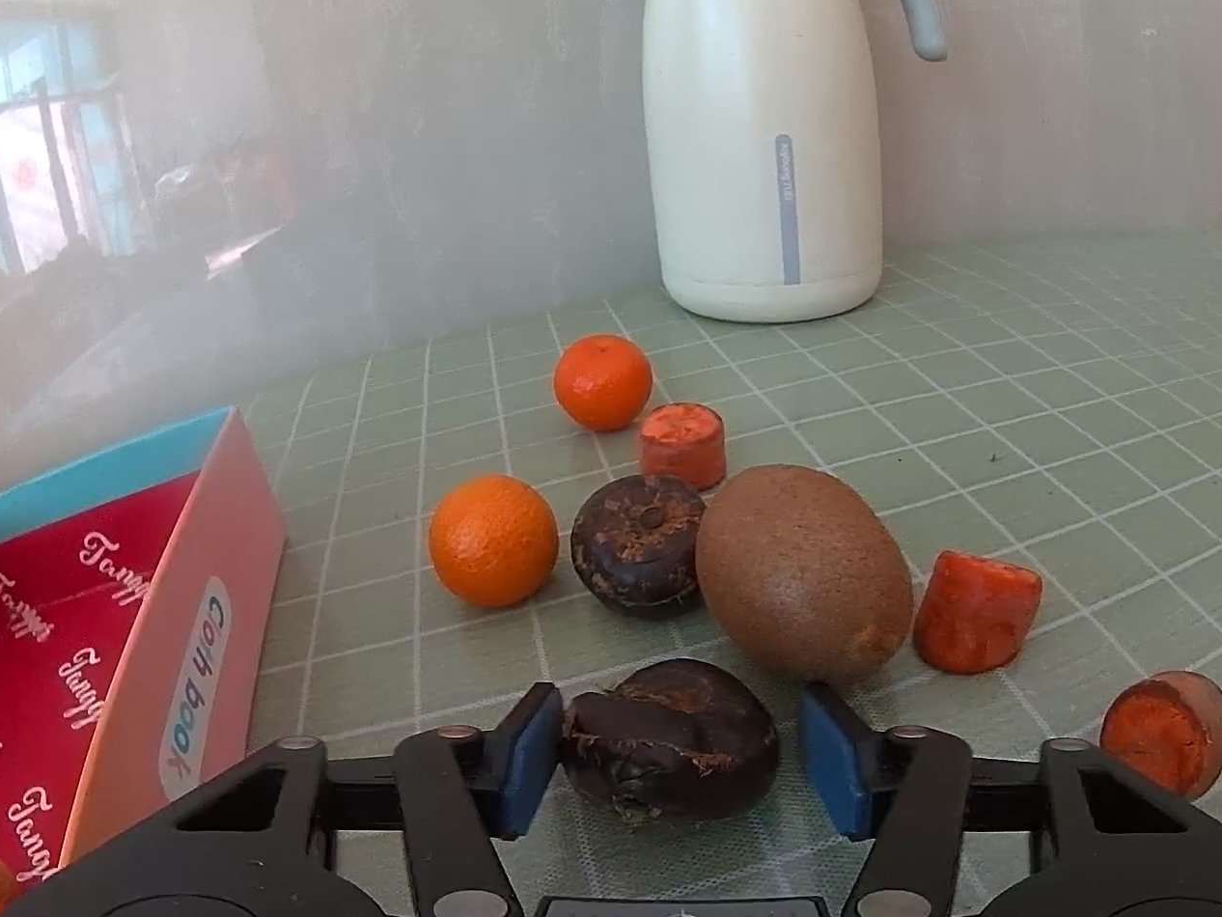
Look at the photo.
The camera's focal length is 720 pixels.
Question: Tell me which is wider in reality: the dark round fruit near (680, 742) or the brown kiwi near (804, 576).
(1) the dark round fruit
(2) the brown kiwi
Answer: (2) the brown kiwi

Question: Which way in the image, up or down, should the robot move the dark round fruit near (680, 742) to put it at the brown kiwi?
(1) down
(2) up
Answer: (2) up

